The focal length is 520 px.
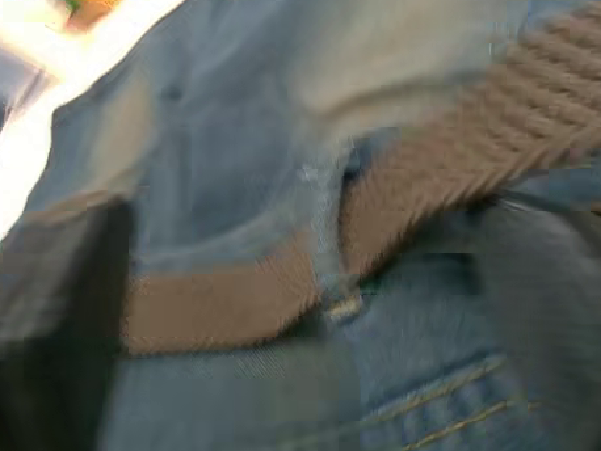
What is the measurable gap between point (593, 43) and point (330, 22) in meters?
0.21

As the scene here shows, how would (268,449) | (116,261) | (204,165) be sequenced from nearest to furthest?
(116,261) → (268,449) → (204,165)

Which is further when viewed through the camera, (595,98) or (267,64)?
(267,64)

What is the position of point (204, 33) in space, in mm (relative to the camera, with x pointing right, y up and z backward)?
(-72, 141, -370)

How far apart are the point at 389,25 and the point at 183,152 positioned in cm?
13.4

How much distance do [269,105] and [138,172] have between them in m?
0.11

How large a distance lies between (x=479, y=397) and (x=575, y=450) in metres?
0.03

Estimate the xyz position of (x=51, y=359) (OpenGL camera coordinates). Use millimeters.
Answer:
(-30, -16, -62)

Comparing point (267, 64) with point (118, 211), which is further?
point (267, 64)

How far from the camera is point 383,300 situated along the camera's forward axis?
0.12 m

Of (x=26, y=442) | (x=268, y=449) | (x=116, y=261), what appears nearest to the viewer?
(x=26, y=442)

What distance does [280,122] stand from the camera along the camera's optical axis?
0.26 metres

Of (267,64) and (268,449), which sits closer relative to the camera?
(268,449)

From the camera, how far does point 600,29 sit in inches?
3.24

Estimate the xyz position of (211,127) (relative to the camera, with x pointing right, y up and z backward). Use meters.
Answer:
(-0.051, 0.056, -0.291)

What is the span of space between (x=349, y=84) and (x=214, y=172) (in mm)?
83

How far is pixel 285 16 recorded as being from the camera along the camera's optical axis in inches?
11.79

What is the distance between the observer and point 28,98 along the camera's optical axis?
0.69m

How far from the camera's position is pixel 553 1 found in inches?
7.12

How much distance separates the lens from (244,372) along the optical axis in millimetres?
164

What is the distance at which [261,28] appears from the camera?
30.9 centimetres

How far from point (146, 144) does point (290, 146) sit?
143 millimetres

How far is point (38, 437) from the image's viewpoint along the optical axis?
0.06 meters
